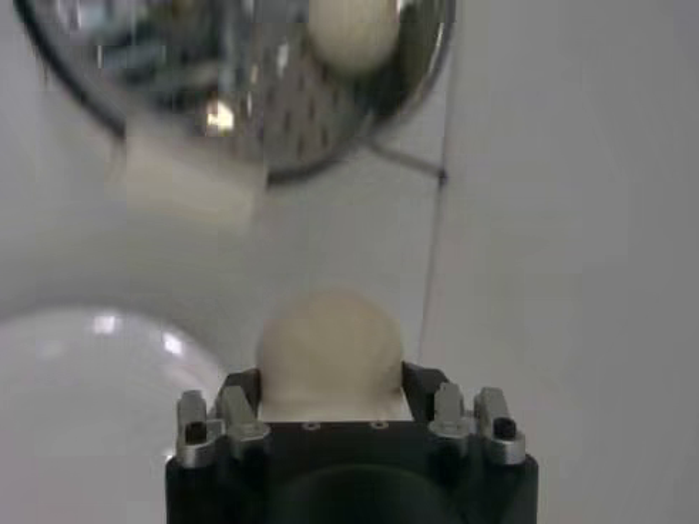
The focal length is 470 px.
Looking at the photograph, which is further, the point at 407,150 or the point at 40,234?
the point at 407,150

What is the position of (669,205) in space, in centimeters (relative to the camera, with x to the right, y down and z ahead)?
(26.9, -4.7, 41.6)

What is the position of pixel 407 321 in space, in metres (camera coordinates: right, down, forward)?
(0.070, 0.072, 0.578)

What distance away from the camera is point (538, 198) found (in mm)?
513

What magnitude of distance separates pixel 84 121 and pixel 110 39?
0.475 ft

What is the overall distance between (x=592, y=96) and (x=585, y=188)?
0.322 feet

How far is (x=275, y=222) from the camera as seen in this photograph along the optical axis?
50.0 cm

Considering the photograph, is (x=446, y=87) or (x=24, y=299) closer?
(x=24, y=299)

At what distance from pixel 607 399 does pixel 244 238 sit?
1.197 ft

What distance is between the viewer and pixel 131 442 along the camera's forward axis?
0.411 meters

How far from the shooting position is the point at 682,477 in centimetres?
36.3

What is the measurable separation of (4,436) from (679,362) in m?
0.545

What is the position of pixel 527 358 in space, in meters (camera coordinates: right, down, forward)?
(0.178, 0.097, 0.485)

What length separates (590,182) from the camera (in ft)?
1.561

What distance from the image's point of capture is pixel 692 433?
36.3cm

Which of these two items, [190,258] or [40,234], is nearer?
[40,234]

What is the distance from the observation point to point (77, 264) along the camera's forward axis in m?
0.402

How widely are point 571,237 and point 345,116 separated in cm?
25.8

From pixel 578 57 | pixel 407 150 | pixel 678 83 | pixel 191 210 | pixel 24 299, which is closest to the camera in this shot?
pixel 191 210

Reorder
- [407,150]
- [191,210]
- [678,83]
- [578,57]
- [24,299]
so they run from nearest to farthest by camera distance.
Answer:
1. [191,210]
2. [24,299]
3. [678,83]
4. [578,57]
5. [407,150]

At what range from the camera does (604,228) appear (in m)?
0.454

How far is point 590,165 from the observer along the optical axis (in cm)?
48.0

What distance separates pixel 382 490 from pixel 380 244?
17.53 inches
